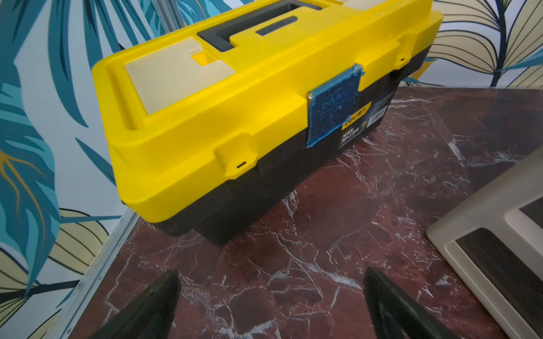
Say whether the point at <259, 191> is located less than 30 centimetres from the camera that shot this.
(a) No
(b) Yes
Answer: b
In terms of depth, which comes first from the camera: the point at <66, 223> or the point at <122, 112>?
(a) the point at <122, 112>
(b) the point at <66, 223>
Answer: a
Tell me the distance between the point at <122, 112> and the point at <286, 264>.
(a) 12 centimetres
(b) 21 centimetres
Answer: b
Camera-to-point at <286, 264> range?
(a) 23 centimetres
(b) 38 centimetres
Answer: a
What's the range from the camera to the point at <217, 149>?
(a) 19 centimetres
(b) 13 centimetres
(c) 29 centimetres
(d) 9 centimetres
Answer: b
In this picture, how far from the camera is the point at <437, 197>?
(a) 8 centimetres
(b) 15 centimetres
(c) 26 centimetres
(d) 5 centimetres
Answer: c
